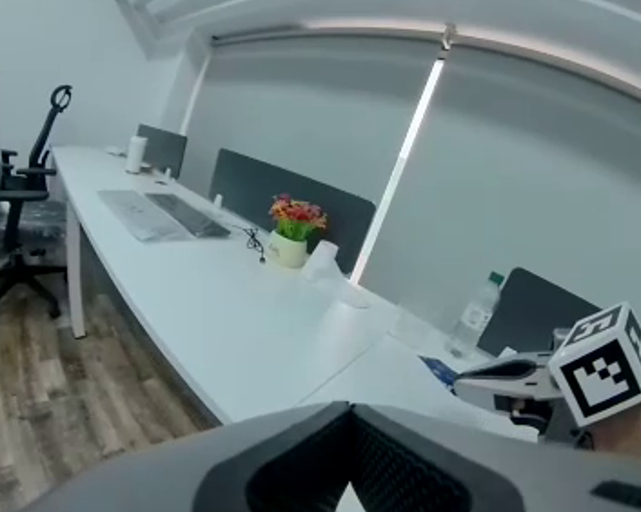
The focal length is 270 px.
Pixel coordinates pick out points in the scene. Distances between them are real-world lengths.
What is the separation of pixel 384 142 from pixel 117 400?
1509 mm

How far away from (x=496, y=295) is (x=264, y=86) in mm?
1583

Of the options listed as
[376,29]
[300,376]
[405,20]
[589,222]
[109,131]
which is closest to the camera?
[300,376]

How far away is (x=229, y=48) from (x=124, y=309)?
1.840 m

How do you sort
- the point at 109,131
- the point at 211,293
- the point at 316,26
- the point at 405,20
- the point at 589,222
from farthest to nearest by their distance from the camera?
the point at 109,131 > the point at 316,26 > the point at 405,20 > the point at 589,222 > the point at 211,293

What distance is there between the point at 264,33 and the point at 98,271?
1.868 meters

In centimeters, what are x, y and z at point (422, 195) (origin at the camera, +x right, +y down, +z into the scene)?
(38.1, -23.5, 98.4)

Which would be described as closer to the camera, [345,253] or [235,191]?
[345,253]

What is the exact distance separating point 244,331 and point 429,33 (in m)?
1.266

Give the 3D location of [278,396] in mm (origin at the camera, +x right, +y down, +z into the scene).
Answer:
(-57, 181, 328)

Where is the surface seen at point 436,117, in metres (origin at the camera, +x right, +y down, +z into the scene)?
(0.433, -0.540, 0.938)

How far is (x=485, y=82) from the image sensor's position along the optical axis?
2.700 ft

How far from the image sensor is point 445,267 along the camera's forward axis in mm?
940

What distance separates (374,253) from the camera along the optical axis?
110.3cm

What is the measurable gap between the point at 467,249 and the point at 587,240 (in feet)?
1.356

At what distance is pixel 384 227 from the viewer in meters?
1.077

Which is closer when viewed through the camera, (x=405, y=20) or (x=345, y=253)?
(x=345, y=253)

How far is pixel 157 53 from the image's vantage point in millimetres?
1946

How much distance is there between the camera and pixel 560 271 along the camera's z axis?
2.326ft

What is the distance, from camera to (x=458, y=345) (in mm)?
564

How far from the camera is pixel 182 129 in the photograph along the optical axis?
6.365 feet

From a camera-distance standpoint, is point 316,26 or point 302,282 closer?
point 302,282

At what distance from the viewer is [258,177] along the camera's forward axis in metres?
1.019
